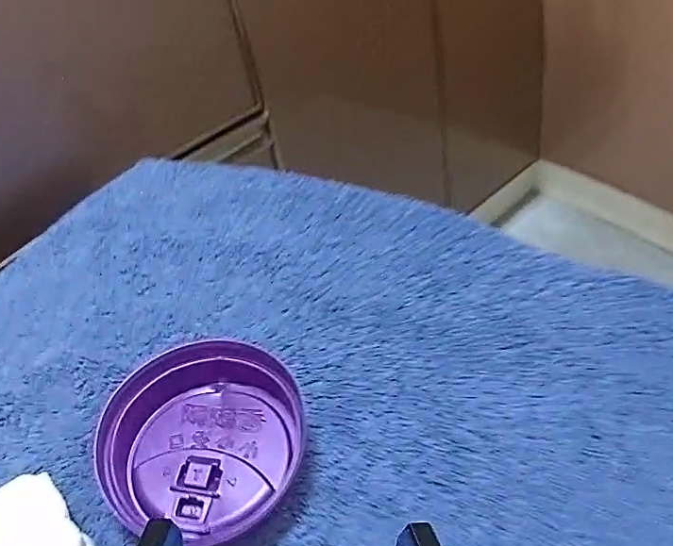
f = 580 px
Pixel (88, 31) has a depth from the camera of 41 centimetres.
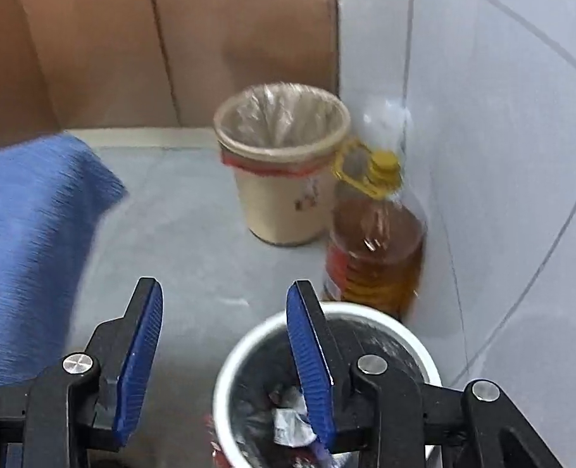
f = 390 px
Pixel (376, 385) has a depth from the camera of 8 centimetres.
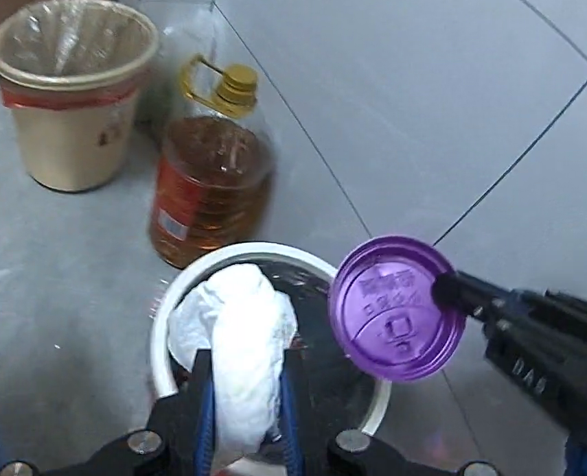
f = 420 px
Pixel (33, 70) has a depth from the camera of 56 centimetres.
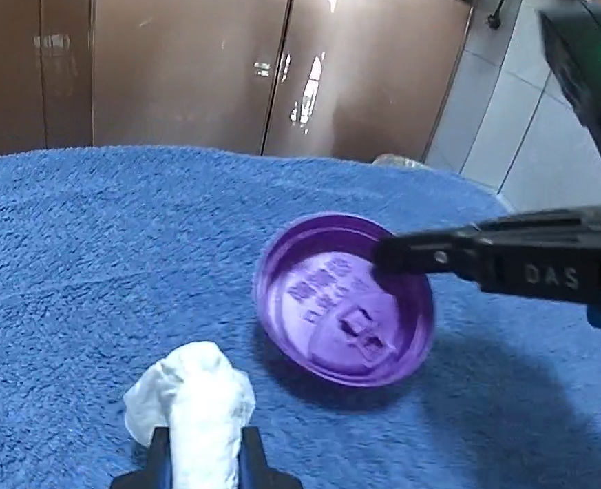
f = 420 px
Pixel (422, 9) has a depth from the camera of 92 centimetres.
